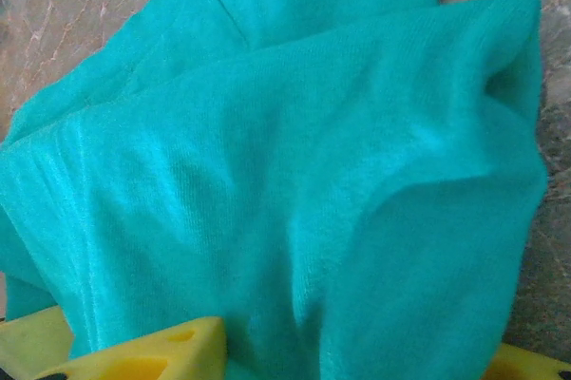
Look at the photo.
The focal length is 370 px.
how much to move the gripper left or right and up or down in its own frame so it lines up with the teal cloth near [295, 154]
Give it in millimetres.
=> 4 mm left; 41 mm up
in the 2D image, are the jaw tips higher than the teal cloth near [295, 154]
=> no
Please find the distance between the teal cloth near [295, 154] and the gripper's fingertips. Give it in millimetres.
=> 45 mm
